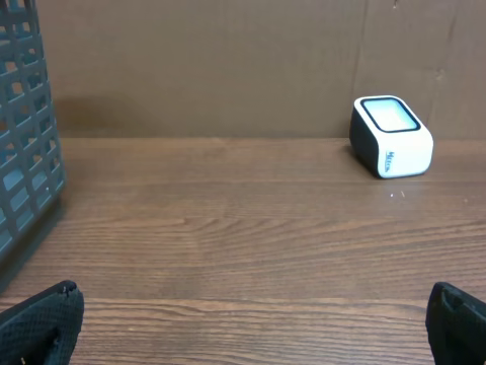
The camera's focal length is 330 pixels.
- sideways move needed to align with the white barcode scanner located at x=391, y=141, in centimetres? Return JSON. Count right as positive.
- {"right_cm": 20}
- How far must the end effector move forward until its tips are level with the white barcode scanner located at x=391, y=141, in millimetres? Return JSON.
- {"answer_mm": 368}
